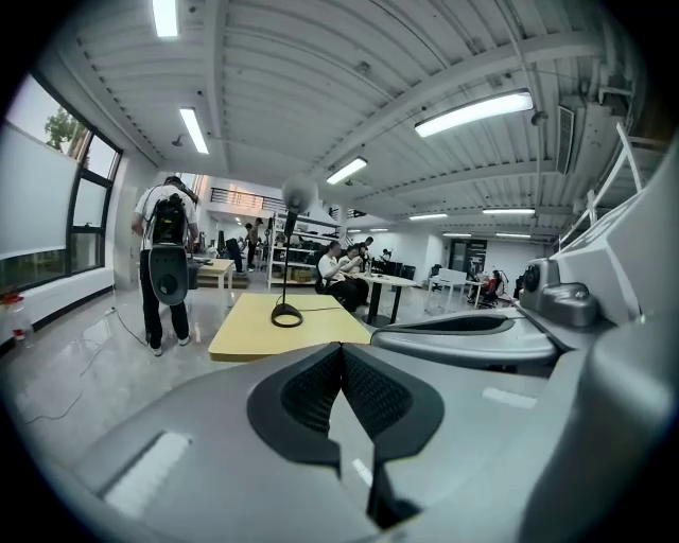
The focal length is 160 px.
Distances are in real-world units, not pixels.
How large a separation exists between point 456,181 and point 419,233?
3.809m

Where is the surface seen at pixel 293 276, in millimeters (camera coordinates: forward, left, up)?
(7781, 2664, -570)

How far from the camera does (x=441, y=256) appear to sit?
8.360m

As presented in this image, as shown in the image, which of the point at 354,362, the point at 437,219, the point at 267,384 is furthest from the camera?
the point at 437,219

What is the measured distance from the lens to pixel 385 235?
28.113 feet

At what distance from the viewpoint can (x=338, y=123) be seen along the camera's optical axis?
3479 mm

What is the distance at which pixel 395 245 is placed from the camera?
27.939 feet

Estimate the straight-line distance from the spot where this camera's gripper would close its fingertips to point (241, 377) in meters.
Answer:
0.077

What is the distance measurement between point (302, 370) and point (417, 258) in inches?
360.52

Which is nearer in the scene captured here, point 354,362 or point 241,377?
point 241,377

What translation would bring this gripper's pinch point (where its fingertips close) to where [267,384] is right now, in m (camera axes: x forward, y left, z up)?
(-0.052, 0.043, 0.000)

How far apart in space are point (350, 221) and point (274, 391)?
29.426 feet

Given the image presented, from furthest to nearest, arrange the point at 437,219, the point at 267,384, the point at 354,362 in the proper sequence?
the point at 437,219
the point at 354,362
the point at 267,384

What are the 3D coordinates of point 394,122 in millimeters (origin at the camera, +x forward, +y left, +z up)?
(3213, -1204, 3634)

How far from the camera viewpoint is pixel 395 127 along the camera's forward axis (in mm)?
3402

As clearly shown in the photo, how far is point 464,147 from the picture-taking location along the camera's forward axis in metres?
3.470

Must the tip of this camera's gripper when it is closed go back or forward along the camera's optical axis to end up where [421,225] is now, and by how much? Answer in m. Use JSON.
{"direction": "forward", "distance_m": 8.278}

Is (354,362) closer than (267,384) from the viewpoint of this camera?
No

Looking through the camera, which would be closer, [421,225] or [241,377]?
[241,377]

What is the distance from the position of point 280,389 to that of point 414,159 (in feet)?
20.582

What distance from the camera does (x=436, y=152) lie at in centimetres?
401.9

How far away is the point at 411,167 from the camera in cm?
508.2

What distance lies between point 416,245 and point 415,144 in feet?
17.787

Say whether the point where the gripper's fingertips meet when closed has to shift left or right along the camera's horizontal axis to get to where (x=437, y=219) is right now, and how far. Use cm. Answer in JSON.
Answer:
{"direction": "right", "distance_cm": 516.2}

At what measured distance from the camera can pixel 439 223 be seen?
27.175 ft

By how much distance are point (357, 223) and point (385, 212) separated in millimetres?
1688

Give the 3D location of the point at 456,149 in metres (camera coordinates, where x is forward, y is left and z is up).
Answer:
(3.615, -3.276, 3.463)
